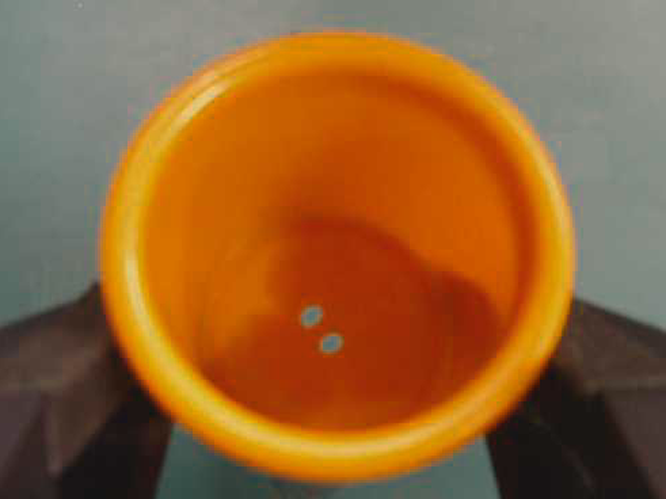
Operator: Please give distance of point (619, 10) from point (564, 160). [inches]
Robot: 2.5in
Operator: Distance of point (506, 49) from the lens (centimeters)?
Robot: 29.4cm
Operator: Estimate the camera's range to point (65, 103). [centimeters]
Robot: 28.0cm
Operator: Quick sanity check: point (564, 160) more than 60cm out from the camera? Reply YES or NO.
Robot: NO
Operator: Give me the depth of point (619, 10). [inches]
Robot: 11.9in
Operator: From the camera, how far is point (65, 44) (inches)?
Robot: 11.3in
